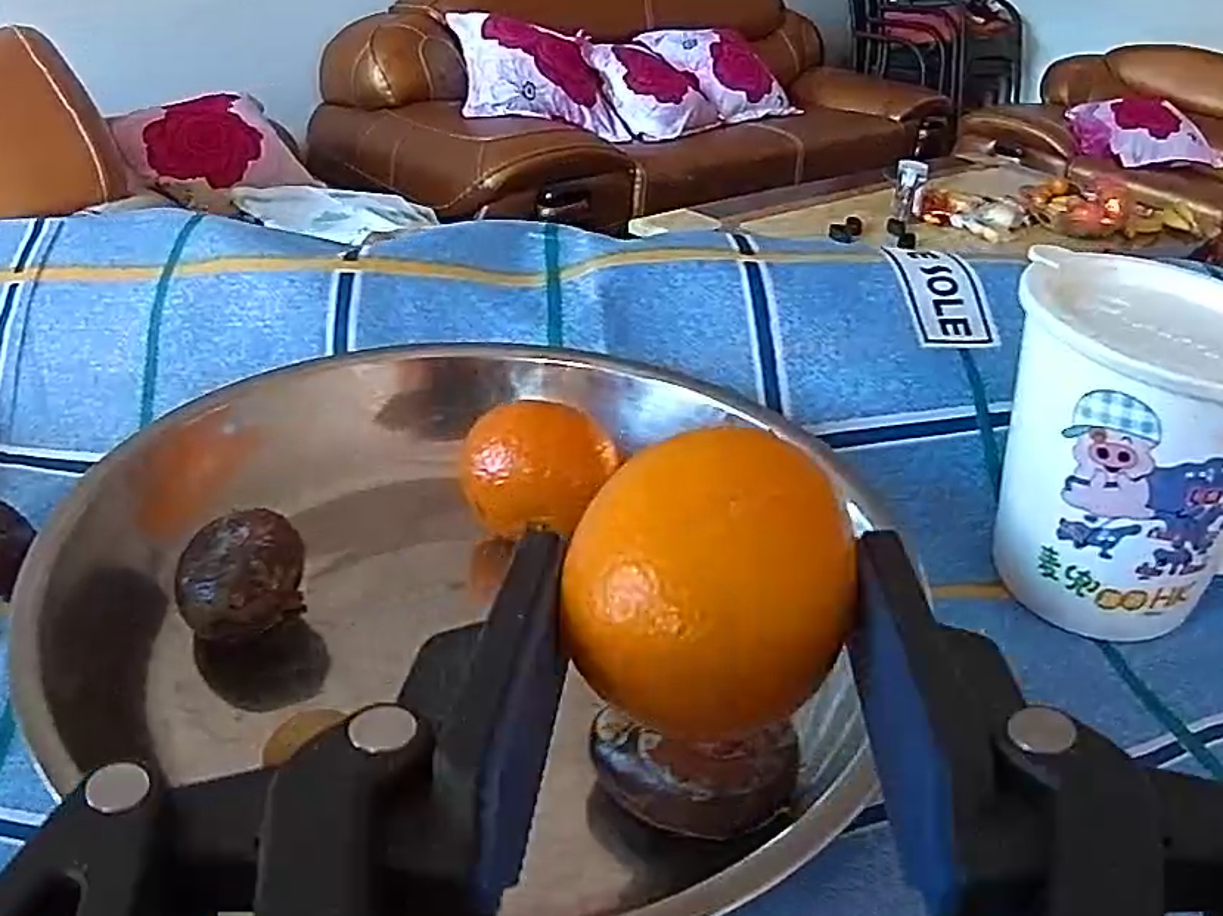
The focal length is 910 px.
Prompt: Is the tangerine at pixel 711,561 more than 0.07 m in width?
Response: nope

Prompt: Please give distance of the white mug at pixel 1163,388 from the tangerine at pixel 711,561. In metres, please.
Response: 0.156 m

Prompt: Tell me how far into the scene the steel bowl sits, measured from the camera. In metres, please.
Response: 0.291 m

